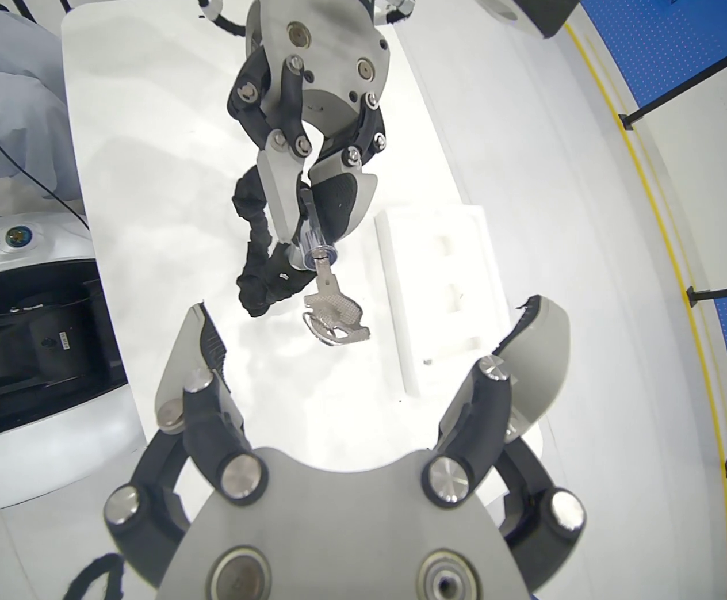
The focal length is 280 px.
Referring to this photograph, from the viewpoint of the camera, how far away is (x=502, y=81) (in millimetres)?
1501

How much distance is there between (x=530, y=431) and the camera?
52.9 centimetres

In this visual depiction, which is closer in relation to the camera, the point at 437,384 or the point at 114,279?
the point at 114,279

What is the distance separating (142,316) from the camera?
34.5 centimetres

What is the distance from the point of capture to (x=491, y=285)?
1.635 ft

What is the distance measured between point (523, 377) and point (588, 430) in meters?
1.89

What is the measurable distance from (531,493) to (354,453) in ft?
1.29

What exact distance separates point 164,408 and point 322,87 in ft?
0.51

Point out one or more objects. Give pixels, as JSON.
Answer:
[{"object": "blue panel", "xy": [651, 54]}]

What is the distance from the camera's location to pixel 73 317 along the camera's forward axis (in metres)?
0.57

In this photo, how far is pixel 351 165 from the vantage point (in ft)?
0.50

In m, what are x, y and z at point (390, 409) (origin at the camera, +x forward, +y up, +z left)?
(0.447, -0.175, -0.040)

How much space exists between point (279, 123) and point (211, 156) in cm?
35.0

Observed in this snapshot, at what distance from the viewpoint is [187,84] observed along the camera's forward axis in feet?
1.28

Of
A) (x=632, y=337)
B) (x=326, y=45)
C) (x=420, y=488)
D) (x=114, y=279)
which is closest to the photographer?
(x=420, y=488)

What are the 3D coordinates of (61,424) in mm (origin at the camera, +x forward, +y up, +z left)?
(477, -244, 585)

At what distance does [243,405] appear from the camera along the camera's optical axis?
14.77 inches

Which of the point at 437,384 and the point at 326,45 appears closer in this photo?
the point at 326,45
